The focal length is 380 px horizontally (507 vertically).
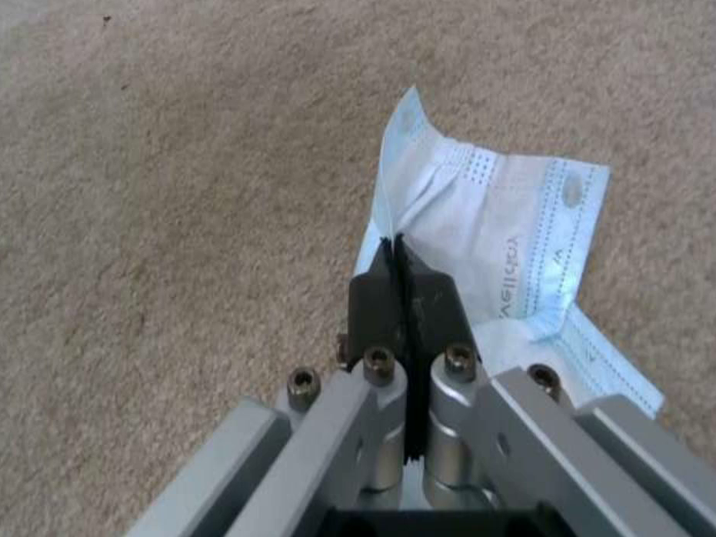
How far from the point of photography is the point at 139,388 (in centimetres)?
15.6

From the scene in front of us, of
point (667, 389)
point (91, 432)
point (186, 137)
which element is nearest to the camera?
point (667, 389)

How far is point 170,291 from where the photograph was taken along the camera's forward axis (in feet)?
0.58

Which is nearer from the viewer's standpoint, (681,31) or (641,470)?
(641,470)

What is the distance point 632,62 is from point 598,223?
9.5 centimetres

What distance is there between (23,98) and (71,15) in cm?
9.9

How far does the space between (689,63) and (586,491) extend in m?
0.23

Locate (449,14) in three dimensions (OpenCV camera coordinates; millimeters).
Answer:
(62, -129, 251)

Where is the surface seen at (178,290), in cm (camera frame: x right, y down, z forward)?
(-8.4, 0.8, 17.7)

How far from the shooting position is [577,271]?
0.472 ft

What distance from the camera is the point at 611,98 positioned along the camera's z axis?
19.3 centimetres

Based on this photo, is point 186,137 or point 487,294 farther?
point 186,137

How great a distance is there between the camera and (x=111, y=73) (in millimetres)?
282

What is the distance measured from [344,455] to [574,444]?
0.133 ft

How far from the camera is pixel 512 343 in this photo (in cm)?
14.5

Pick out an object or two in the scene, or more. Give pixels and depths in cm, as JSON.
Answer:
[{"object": "tissue", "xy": [498, 236], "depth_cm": 15.4}]

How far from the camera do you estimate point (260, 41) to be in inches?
10.69

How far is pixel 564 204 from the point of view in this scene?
0.15 m
